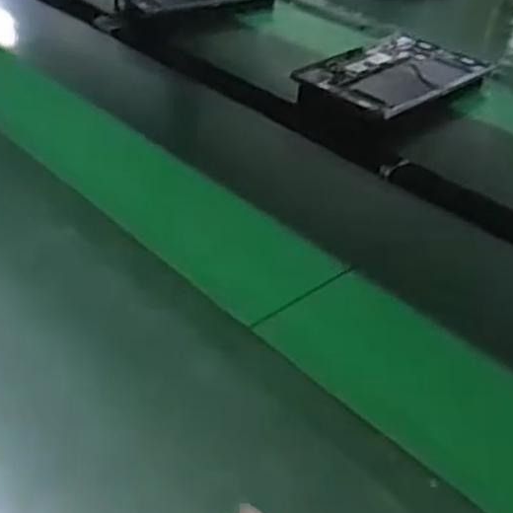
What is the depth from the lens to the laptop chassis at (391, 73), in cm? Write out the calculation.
Edges: (290, 77), (491, 68)
Real size across the view ~ 28.5 cm
Size in pixels = sqrt((491 - 290)**2 + (77 - 68)**2) = 201 px
Focal length ~ 740 px
Distance from the camera = focal length * real size / size in pixels = 740 * 28.5 / 201 = 104.9 cm
